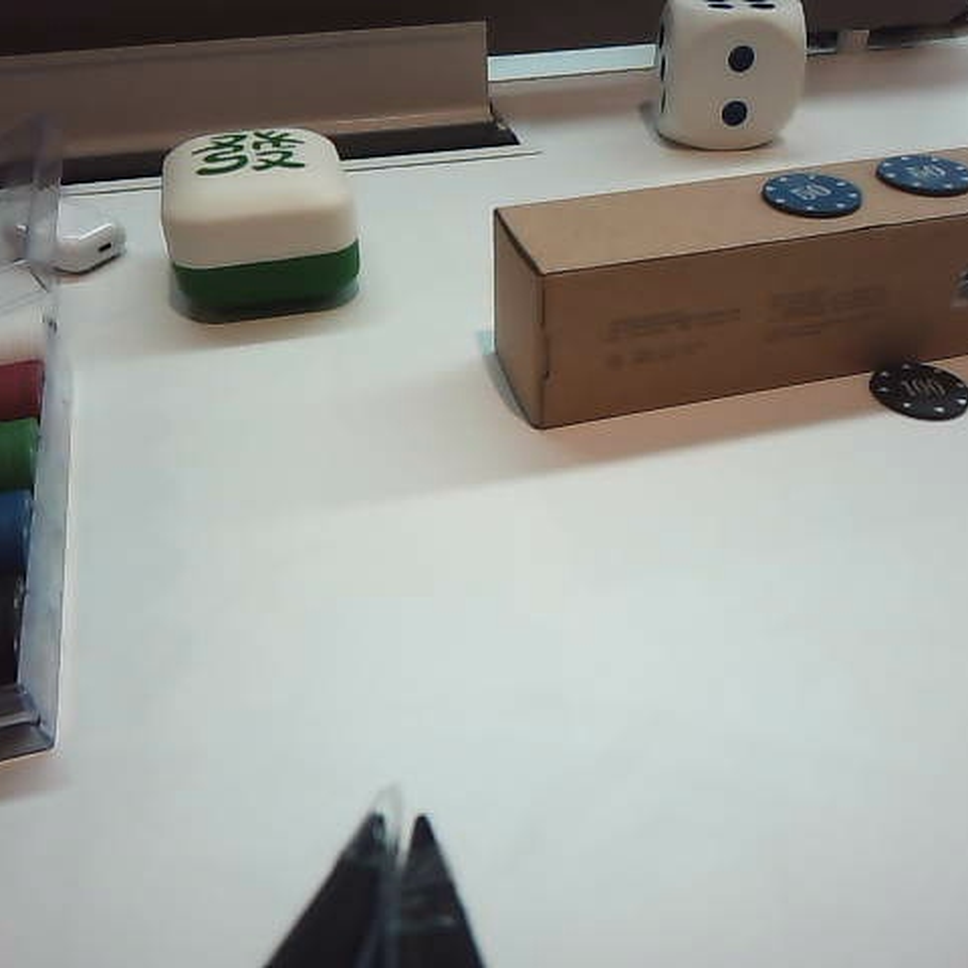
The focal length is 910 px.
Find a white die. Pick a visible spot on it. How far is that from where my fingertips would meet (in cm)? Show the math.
Where the fingertips would meet: at (393, 853), depth ≈ 9.5 cm
White die: at (733, 55), depth ≈ 55.8 cm
Ahead = object depth - fingertip depth = 55.8 - 9.5 = 46.3 cm
Right of the fingertips ≈ 16.1 cm
Down from the fingertips ≈ -29.9 cm
Total distance = √(ahead² + right² + down²) = √(46.3² + 16.1² + (-29.9)²) = 57.4 cm
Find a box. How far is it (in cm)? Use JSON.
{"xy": [682, 293], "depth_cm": 34.6}
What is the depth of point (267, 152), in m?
0.435
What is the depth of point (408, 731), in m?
0.258
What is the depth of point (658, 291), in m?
0.342
